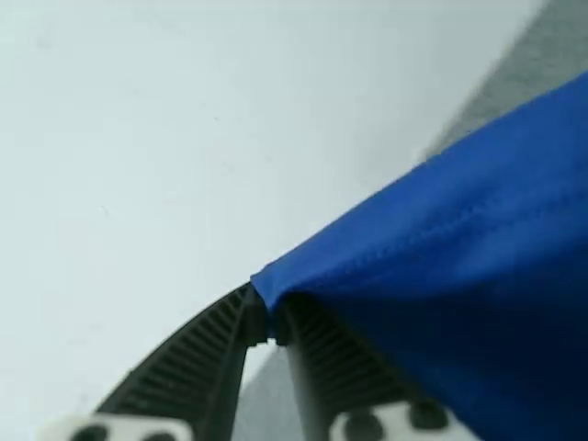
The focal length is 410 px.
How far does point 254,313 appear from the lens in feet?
0.39

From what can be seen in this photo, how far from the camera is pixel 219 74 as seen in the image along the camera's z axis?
29.5cm

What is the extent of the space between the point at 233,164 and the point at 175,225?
0.07 metres

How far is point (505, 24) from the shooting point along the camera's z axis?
13.22 inches

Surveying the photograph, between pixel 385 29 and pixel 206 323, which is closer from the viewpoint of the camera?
pixel 206 323

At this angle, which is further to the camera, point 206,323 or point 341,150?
point 341,150

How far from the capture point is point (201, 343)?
10.1 cm

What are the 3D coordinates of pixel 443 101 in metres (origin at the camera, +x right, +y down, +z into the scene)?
(0.128, -0.101, 0.353)

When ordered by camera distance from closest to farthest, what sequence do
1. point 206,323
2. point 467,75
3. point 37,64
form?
point 206,323, point 37,64, point 467,75

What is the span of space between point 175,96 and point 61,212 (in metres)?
0.12

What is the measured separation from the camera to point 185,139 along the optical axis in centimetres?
30.8

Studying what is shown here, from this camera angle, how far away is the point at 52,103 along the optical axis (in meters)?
0.29

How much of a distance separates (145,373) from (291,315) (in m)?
0.04

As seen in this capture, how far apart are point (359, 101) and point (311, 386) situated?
0.28m

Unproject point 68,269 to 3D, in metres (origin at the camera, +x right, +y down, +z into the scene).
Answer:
(-0.180, 0.039, 0.334)

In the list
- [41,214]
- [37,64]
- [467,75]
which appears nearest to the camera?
[37,64]

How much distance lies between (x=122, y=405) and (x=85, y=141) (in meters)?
0.26

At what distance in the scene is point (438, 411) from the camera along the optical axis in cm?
7.7

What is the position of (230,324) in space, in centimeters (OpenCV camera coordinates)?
(-1.6, 2.7, 10.9)

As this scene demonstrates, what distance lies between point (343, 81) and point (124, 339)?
0.29 meters

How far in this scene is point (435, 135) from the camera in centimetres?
36.4

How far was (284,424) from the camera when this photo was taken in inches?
14.74
